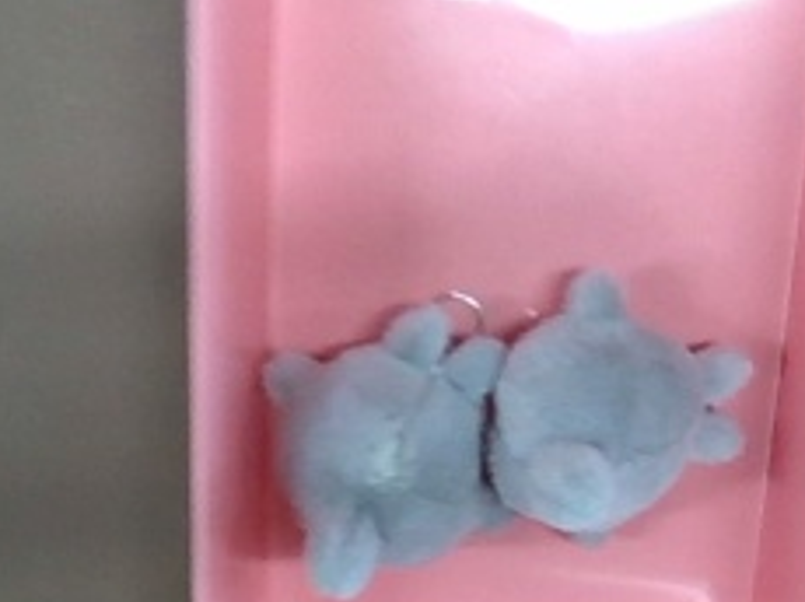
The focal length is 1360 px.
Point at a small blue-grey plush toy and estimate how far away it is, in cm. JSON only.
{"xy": [603, 411], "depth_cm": 52.3}
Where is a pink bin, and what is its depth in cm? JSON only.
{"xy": [463, 92], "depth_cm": 54.9}
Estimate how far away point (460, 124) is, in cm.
55.3
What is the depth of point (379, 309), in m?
0.58
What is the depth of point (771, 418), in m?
0.59
